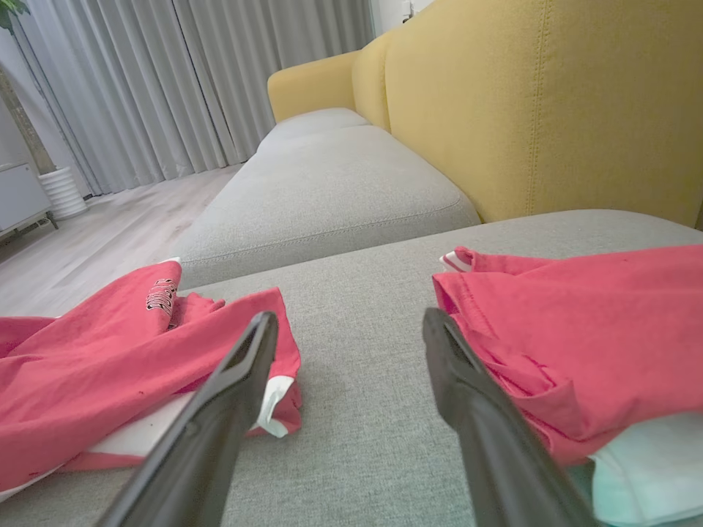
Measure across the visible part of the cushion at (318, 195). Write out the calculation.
Actual size ≈ 48.8 cm
Edges: (193, 223), (435, 170)
Size in pixels = √((435 − 193)² + (223 − 170)²) = 248 px
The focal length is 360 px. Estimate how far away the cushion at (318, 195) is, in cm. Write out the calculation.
Distance from the camera = focal length × actual size ÷ size in pixels = 360 × 48.8 ÷ 248 = 70.8 cm
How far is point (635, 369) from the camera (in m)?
0.154
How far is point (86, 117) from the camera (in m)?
3.157
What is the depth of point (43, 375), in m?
0.248
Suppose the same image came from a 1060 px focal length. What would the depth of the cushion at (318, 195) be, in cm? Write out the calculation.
Distance from the camera = focal length × actual size ÷ size in pixels = 1060 × 48.8 ÷ 248 = 208.6 cm
